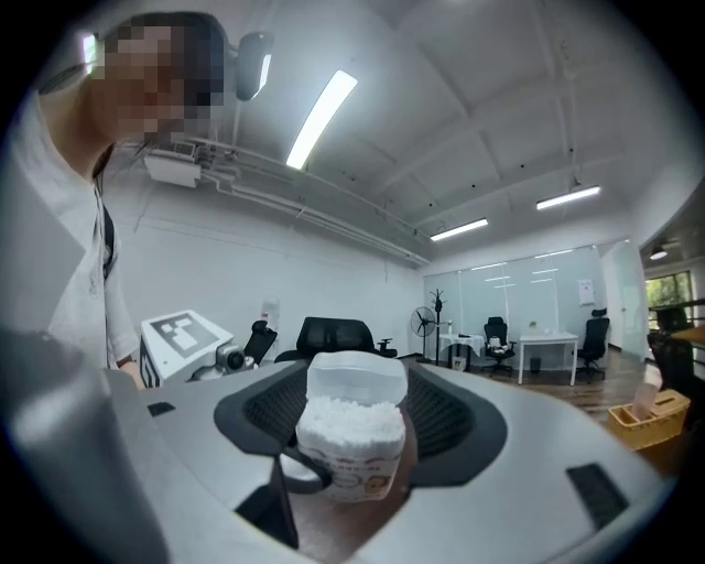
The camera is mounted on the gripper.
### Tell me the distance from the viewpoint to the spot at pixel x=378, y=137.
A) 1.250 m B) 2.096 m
B

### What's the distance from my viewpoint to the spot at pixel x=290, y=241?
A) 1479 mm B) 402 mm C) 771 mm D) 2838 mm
D

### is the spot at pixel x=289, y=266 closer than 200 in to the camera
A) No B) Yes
B

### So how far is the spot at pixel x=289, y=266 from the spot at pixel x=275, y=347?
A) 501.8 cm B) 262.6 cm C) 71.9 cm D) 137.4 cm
D

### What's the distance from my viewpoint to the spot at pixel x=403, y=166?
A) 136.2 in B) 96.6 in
B

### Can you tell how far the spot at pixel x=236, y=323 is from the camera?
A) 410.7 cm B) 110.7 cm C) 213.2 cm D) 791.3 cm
C

